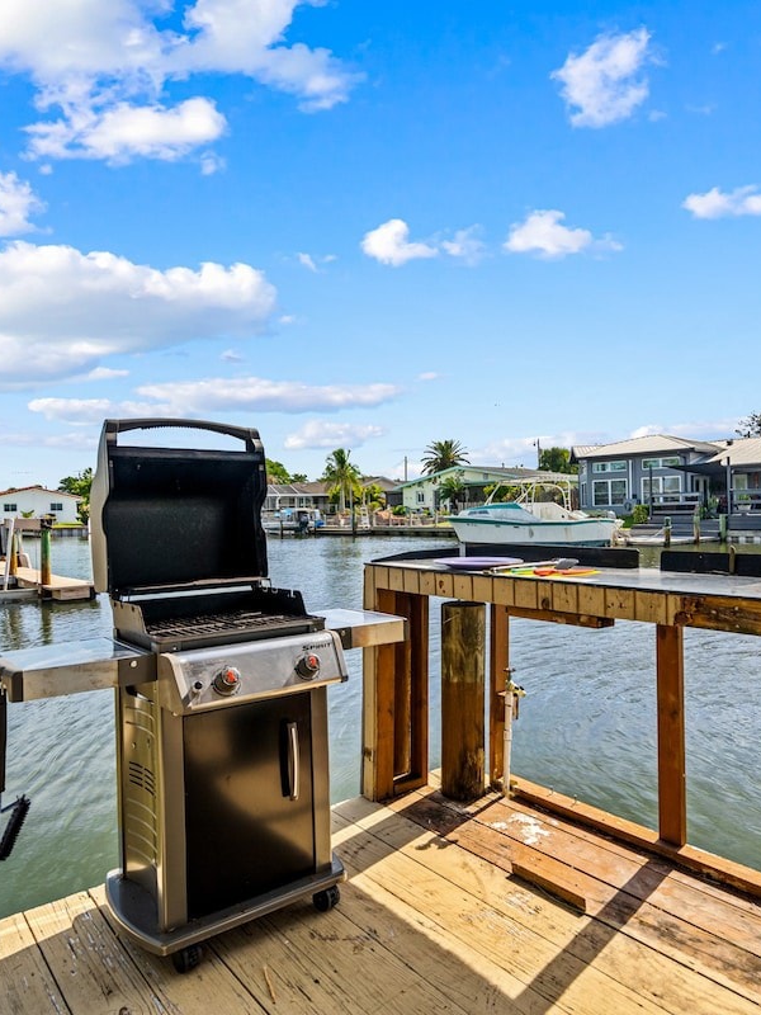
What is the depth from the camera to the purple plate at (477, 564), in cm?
316.6
